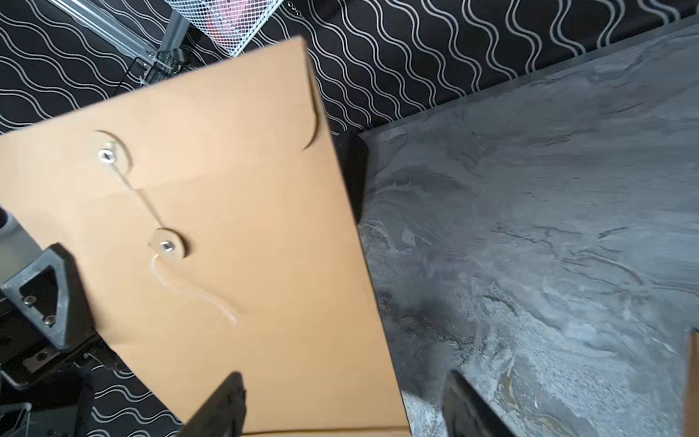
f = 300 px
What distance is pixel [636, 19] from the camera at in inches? 14.0 inches
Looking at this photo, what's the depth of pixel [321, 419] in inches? 9.0 inches
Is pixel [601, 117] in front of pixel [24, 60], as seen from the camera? Yes
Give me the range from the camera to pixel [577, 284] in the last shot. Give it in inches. 11.5 inches
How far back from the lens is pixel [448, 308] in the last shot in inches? 14.7 inches
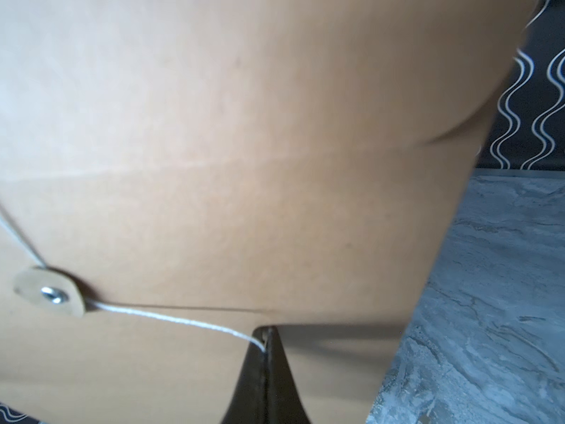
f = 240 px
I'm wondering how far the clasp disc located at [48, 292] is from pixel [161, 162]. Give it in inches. 3.1 inches
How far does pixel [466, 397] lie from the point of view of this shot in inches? 11.5 inches
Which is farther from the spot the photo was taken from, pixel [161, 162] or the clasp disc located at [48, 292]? The clasp disc located at [48, 292]
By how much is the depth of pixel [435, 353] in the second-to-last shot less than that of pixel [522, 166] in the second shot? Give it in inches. 2.7 inches
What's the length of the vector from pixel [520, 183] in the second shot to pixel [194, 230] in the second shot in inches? 20.8 inches
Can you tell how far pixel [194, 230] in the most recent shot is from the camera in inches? 2.5 inches
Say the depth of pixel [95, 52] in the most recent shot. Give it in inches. 1.6 inches
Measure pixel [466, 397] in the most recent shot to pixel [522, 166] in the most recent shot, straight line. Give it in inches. 14.3 inches
